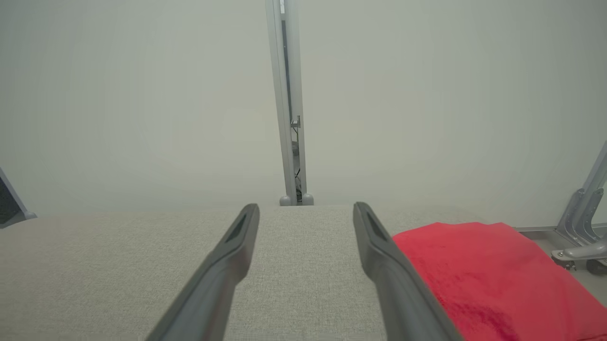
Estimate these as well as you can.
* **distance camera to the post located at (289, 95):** 27.5 in
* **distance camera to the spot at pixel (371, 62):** 24.9 in
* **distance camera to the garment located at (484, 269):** 9.4 in
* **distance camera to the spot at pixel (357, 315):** 10.1 in
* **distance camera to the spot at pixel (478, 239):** 10.9 in
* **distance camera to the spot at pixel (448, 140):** 28.1 in
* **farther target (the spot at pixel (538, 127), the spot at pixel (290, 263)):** the spot at pixel (538, 127)
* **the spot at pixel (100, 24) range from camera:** 23.6 in
